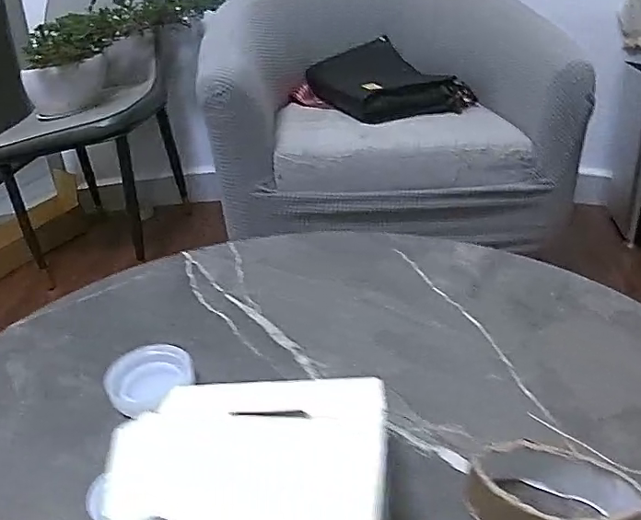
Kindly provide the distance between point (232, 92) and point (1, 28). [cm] About 223.7 cm apart.
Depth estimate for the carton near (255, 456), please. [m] It's roughly 0.138 m from the lens.
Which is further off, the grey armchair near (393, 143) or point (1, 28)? Point (1, 28) is the more distant one.
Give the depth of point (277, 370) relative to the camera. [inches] Around 9.9 in.
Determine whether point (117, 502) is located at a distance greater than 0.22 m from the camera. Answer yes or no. no
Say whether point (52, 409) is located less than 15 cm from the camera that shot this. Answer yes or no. no
